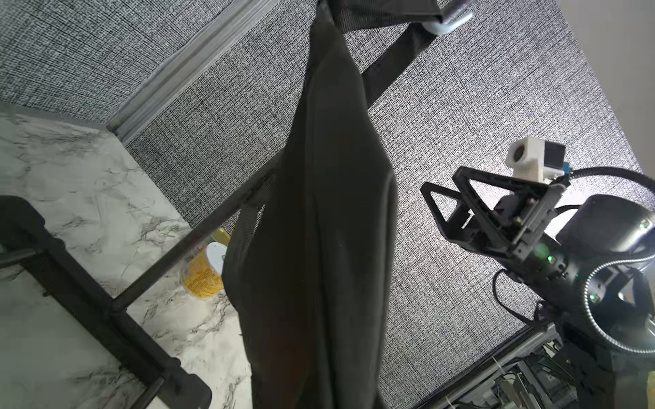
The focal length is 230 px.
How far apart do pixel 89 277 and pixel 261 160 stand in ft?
1.126

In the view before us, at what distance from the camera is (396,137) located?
0.536m

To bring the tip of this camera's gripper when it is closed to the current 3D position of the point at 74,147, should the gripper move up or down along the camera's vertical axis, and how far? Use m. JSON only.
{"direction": "up", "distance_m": 0.141}

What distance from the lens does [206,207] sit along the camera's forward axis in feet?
1.779

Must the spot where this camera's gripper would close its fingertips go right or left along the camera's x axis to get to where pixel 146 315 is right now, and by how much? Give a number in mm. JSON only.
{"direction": "left", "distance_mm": 250}

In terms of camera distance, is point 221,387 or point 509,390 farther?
point 221,387

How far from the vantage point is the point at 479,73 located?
0.521 m

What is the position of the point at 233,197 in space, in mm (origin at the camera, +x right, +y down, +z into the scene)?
(-108, -11, 244)

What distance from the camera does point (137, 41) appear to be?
0.397 m

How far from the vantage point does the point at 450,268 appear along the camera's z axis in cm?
58.8

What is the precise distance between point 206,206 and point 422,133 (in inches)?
20.99

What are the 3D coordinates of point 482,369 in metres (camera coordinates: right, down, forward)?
(0.045, 0.046, 0.070)

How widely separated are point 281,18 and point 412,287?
2.175 ft

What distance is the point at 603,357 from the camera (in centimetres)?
26.0

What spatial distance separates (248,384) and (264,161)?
0.403 metres

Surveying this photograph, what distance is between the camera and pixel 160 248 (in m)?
0.385

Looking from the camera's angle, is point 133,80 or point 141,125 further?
point 141,125

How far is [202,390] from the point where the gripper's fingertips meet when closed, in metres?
0.248

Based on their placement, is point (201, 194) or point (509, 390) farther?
point (201, 194)

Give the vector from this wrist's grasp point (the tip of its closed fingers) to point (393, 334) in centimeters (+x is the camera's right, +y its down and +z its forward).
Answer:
(15.7, 26.5, 51.5)

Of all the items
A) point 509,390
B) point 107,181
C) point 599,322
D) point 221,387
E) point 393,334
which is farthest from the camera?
point 393,334

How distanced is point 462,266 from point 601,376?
1.043ft

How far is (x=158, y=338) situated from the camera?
29.7cm

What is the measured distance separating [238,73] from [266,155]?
0.174 m

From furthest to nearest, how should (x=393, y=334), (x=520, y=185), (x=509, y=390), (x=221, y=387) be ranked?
(x=393, y=334) > (x=221, y=387) > (x=520, y=185) > (x=509, y=390)

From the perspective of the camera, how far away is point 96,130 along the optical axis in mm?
418

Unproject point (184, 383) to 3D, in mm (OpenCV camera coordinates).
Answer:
(-50, 55, 76)
